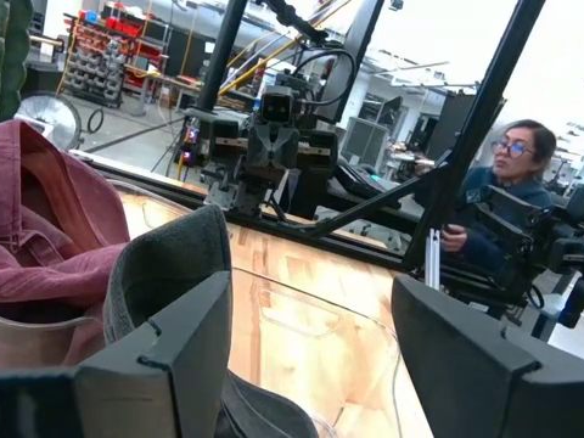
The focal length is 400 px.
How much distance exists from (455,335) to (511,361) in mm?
13

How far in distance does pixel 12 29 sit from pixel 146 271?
0.357 meters

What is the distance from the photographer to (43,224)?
33.0cm

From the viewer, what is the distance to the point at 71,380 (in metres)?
0.036

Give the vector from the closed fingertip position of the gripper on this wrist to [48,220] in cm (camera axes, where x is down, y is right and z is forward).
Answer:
(-1.8, -22.7, 23.7)

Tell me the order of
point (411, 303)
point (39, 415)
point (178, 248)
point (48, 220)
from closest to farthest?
1. point (39, 415)
2. point (411, 303)
3. point (178, 248)
4. point (48, 220)

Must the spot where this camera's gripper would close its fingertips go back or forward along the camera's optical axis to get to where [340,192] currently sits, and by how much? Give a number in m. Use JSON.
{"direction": "forward", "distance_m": 0.975}

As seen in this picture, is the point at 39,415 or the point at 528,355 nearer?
the point at 39,415

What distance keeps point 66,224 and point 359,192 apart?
32.29 inches

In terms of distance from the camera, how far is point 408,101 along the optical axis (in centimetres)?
357.6

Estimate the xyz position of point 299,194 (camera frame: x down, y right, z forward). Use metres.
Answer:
(-0.064, 0.020, 1.020)

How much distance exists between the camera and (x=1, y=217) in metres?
0.300

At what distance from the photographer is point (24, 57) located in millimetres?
387

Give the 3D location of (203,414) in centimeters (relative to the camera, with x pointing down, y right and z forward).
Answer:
(4.0, -1.8, 7.9)

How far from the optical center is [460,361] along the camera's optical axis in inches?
2.93

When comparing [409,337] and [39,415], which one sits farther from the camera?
[409,337]

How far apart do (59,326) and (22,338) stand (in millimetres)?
21

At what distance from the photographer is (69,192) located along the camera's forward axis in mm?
365

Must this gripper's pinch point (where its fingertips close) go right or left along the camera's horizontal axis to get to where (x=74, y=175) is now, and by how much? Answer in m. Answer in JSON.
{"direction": "left", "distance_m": 0.217}

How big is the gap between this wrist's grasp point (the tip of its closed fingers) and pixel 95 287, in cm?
22.5

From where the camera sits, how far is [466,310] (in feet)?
0.270

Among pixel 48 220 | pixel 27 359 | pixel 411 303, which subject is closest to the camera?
pixel 411 303

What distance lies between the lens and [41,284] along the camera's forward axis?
26.5cm

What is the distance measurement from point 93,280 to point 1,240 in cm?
9.1

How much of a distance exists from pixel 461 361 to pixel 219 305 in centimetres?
5.0

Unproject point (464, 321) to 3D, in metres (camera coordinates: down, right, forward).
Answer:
(0.020, 0.034, 0.077)

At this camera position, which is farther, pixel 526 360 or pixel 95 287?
pixel 95 287
